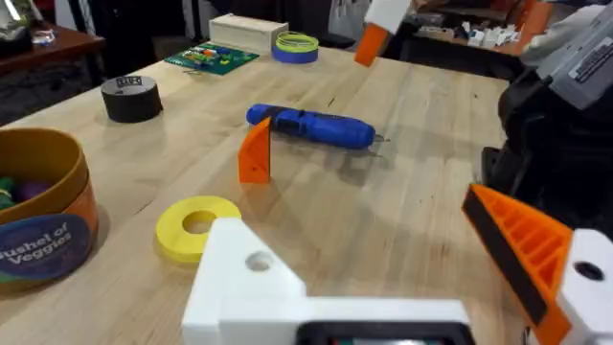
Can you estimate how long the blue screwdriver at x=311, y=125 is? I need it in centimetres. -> close to 20.7 cm
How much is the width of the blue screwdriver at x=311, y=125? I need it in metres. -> That'd be about 0.044 m.
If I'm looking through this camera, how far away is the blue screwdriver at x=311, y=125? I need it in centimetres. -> Around 53.0 cm.
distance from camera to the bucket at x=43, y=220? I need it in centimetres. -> Depth: 27.8 cm.
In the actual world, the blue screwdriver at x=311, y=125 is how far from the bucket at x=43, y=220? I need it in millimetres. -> It's about 353 mm.
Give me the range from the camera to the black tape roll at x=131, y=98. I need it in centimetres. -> Somewhere near 54.9 cm.
